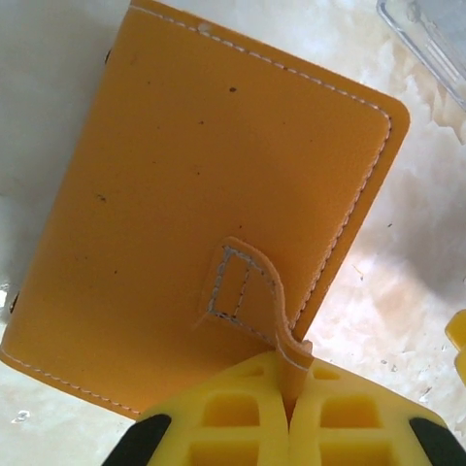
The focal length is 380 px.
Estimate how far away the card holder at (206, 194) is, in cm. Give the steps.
Physical size ≈ 10.1 cm
Edges: (125, 414), (276, 48)
Apparent size = √((276 − 125)² + (414 − 48)²) = 396 px
Distance = focal length × physical size / apparent size = 380 × 10.1 / 396 = 9.7 cm
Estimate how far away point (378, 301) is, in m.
0.220
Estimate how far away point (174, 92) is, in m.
0.085
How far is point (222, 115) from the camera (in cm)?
8.5
